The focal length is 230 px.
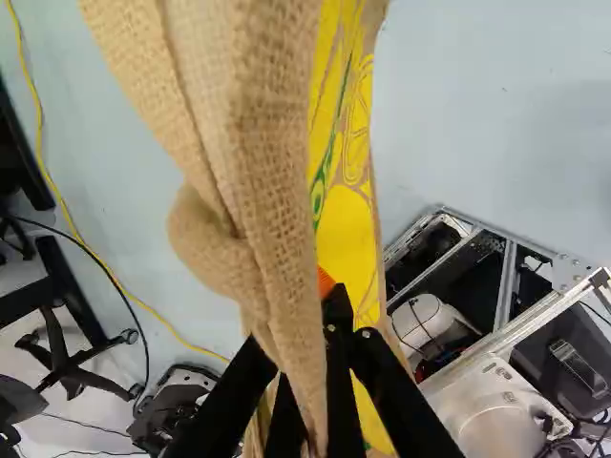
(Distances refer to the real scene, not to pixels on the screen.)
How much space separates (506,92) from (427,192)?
0.370 metres

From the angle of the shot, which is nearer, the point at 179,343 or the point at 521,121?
the point at 521,121

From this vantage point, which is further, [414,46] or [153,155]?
[153,155]

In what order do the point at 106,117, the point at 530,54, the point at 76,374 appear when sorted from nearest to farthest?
1. the point at 530,54
2. the point at 106,117
3. the point at 76,374

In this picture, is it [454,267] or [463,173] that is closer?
[454,267]

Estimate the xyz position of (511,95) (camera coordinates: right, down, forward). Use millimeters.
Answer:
(613, -443, 693)

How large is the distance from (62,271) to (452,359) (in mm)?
1433

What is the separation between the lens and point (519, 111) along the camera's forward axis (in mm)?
705

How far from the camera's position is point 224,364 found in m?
1.106

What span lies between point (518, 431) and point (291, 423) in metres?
0.431

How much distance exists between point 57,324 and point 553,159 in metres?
2.072

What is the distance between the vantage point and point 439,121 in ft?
2.389

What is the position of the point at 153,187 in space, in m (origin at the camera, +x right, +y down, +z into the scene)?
(-0.597, -0.189, 0.845)

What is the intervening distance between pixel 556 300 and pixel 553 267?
0.181 ft

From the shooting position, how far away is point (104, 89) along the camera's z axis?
741 mm

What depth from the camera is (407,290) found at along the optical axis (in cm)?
58.2

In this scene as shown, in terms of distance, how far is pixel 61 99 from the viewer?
29.83 inches

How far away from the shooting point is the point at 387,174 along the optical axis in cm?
79.0

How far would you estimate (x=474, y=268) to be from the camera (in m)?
0.529

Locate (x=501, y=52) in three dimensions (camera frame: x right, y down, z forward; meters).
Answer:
(0.559, -0.553, 0.658)

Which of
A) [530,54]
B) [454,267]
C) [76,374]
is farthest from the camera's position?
[76,374]

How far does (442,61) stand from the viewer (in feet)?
2.212

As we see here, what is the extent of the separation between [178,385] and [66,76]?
4.091 ft
